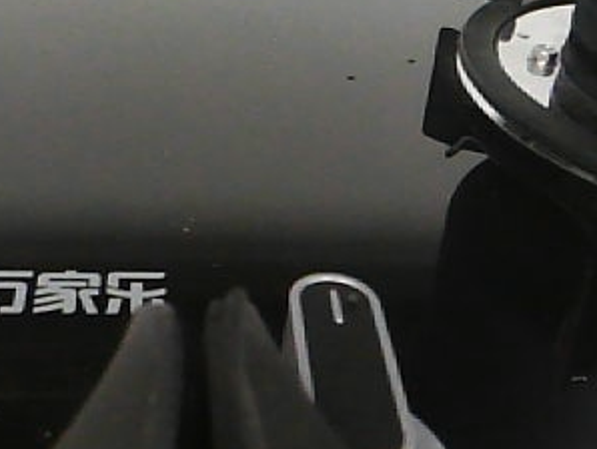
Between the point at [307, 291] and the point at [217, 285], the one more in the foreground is the point at [307, 291].
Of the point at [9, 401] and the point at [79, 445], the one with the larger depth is the point at [9, 401].
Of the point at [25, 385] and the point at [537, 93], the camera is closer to the point at [25, 385].
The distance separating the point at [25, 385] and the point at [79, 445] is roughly 5 inches.
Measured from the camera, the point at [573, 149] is 12 inches away.
